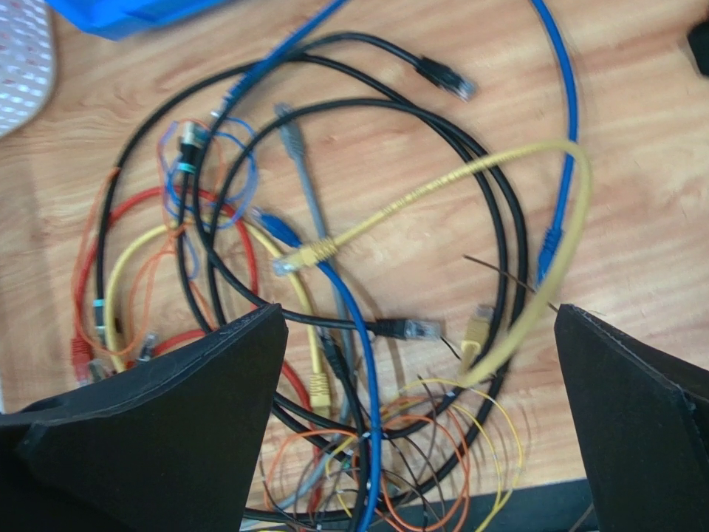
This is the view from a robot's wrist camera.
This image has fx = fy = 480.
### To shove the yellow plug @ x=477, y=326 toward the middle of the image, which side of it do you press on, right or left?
right

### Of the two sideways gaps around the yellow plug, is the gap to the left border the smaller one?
no

